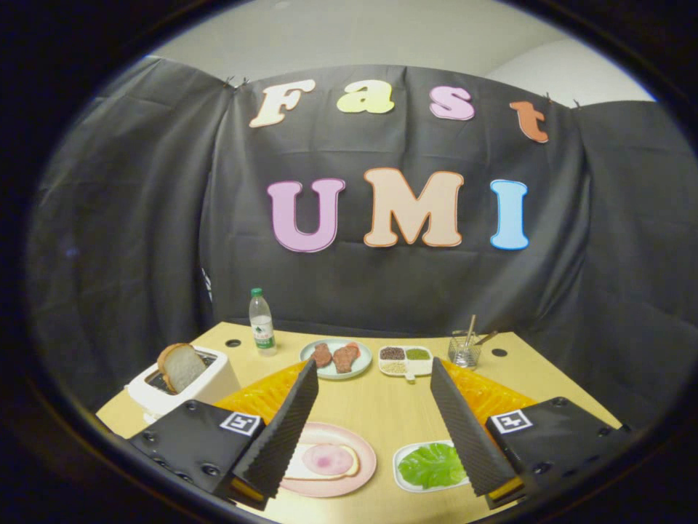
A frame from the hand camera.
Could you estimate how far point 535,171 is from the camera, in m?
0.739 metres
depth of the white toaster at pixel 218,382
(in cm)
31.3 centimetres
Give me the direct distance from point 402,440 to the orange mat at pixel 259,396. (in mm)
381 millimetres
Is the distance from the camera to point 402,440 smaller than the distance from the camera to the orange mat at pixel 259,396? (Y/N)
N
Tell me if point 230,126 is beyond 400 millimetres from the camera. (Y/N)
Y
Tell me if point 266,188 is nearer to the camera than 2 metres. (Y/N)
Y
